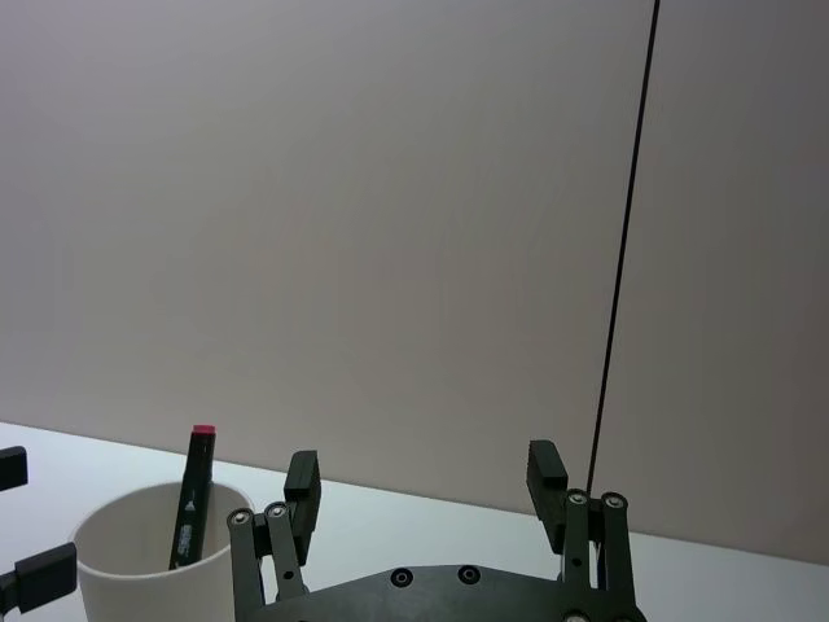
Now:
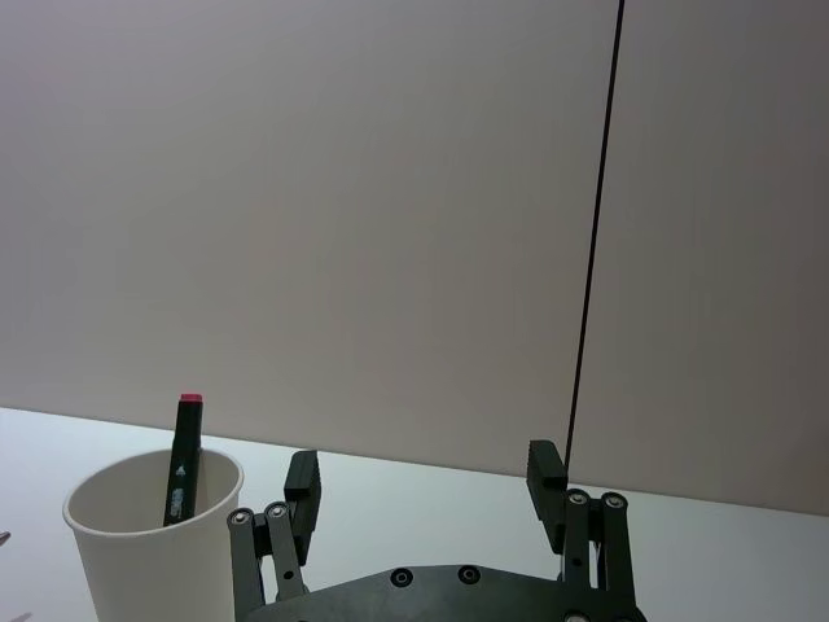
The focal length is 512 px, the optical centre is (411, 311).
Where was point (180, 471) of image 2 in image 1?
[190, 506]
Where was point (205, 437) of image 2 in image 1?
[214, 467]
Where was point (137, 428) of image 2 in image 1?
[143, 451]
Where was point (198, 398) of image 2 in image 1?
[211, 430]
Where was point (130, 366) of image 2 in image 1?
[138, 387]
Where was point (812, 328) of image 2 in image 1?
out of view
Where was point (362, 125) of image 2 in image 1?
[380, 154]
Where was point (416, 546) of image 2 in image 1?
hidden
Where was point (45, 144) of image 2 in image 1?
[65, 165]
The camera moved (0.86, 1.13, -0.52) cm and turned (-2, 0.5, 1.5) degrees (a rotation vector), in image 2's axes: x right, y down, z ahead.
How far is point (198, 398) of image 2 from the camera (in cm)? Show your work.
Same point in image 1: (211, 430)
Lens distortion: small
With the camera's turn undone = (211, 430) rotated by (2, -0.5, -1.5) degrees = (210, 417)
Parallax in y = 417 - 398 = 19 px
Pixels from centre = 417 - 311 = 106 px
Depth = (focal length * move down - pixels from centre * move ahead) / parallax = (512 * 1.13 - 106 * (-0.52)) / 19 = (578.56 - (-55.12)) / 19 = 633.68 / 19 = 33.4 cm
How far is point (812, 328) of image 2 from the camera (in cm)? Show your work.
Same point in image 1: out of view, so can't triangulate
Depth by eye ≈ 43.0 cm
